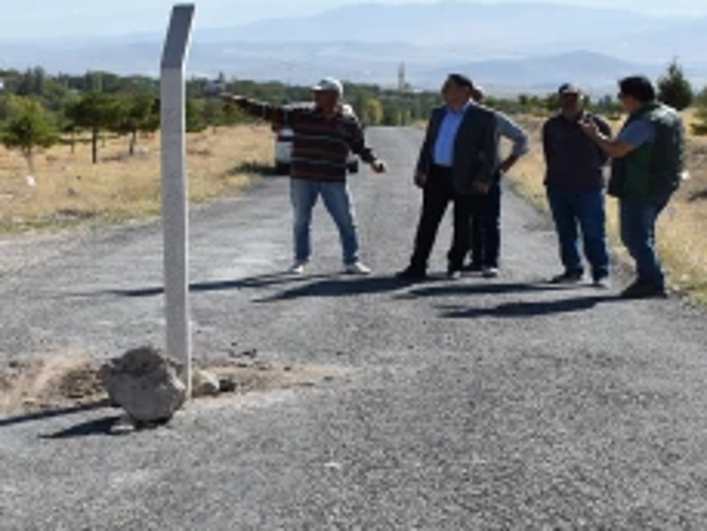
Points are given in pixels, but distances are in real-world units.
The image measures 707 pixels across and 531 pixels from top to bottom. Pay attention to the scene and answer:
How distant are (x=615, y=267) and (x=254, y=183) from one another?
20.4 m

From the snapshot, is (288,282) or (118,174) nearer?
(288,282)

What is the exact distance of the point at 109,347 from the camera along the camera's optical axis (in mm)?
10264

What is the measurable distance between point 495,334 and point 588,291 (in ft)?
8.69

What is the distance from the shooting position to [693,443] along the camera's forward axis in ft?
24.8

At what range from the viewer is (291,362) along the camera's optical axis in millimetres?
9772

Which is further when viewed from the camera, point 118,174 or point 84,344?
point 118,174

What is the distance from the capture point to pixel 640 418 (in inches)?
319

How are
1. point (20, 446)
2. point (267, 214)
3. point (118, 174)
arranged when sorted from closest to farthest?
1. point (20, 446)
2. point (267, 214)
3. point (118, 174)

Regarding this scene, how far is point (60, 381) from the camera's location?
29.9ft

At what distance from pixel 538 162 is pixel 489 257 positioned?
30.0 meters

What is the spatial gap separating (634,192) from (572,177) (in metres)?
0.85

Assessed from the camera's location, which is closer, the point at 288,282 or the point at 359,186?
the point at 288,282

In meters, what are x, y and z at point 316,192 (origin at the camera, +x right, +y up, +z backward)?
(-0.32, 0.62, -13.91)

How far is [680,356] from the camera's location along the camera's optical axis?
10043 millimetres

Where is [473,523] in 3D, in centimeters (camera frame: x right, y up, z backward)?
(46, -98, -613)

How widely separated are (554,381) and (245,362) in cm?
191

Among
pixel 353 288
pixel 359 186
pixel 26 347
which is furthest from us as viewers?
pixel 359 186

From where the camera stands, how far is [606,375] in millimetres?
9282

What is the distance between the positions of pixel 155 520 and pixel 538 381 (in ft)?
11.2

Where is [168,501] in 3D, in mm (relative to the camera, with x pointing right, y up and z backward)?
(-746, -950, -6438)

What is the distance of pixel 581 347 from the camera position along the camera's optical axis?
10.2 metres

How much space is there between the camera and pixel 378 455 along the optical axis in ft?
23.8
